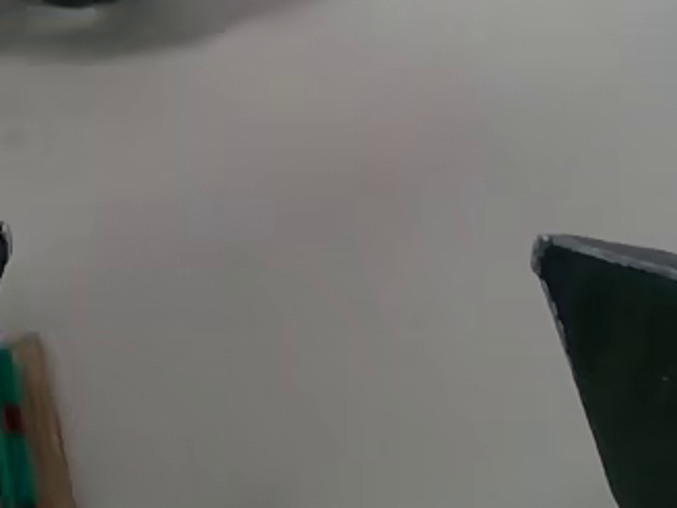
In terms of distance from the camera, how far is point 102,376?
198 millimetres

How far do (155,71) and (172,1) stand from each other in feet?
0.107

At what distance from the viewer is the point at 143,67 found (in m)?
0.252

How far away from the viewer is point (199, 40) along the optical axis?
0.259 metres

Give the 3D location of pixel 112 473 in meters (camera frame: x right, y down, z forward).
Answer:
(-0.051, 0.050, 0.186)

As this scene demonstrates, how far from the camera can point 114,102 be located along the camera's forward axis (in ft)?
0.802

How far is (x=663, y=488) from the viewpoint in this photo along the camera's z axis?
0.281 ft

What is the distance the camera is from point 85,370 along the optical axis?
198 mm

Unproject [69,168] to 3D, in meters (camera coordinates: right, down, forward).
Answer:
(-0.078, -0.025, 0.231)

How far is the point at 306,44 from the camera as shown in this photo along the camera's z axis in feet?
0.857

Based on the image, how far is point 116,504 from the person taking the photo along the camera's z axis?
0.601ft

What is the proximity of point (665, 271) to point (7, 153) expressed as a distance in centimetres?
20.0

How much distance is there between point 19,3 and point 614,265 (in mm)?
239

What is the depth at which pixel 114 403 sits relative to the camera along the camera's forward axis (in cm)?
19.5

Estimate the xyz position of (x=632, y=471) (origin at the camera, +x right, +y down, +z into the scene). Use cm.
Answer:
(3.0, 2.2, 9.1)
